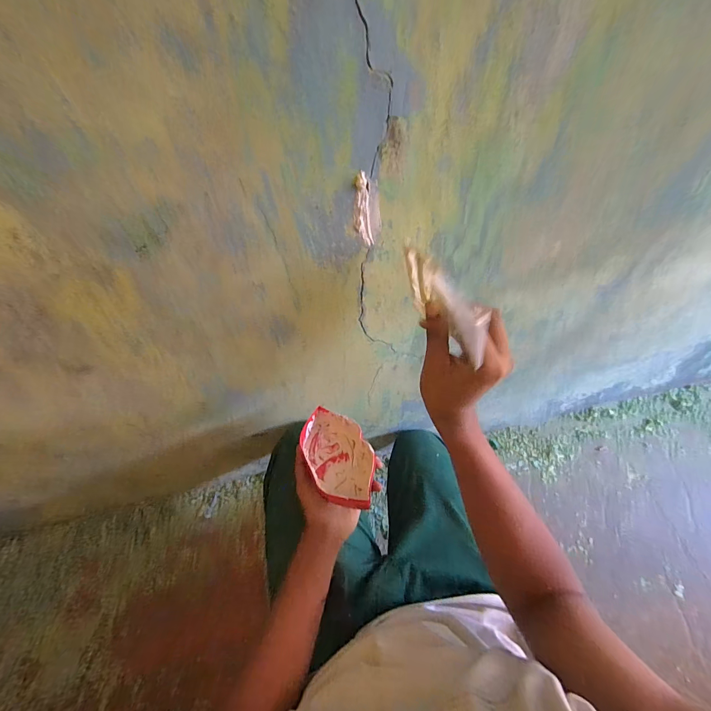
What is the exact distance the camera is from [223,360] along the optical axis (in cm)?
43.5

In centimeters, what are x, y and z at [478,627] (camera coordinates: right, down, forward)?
(15.2, 33.5, 43.9)

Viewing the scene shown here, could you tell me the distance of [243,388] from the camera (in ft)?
1.650

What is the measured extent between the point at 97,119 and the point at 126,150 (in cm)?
2.0

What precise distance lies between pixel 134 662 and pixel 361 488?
1.985ft

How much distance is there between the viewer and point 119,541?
0.748 meters

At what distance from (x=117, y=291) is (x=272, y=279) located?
13.6 cm

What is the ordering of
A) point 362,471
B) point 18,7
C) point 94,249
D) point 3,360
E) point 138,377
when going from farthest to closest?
point 362,471
point 138,377
point 3,360
point 94,249
point 18,7

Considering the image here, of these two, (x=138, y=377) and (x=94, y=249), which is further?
(x=138, y=377)

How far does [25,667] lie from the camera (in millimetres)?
658

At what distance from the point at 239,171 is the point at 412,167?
0.135 meters

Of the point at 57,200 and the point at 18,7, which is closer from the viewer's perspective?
the point at 18,7

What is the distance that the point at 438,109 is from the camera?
257 mm

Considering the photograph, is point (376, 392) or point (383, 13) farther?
point (376, 392)

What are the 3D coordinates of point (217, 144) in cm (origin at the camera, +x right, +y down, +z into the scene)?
(-9.4, -14.3, 24.3)

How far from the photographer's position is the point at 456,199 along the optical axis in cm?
32.5

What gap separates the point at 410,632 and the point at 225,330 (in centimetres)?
38.6

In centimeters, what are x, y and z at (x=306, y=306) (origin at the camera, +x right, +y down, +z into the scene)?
(-5.4, -5.4, 38.9)

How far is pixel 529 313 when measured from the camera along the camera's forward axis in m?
0.510

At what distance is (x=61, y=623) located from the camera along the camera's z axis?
69.4cm

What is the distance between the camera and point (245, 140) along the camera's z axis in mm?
244

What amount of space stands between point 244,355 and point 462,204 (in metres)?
0.294

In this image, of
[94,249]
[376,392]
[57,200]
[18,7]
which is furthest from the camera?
[376,392]
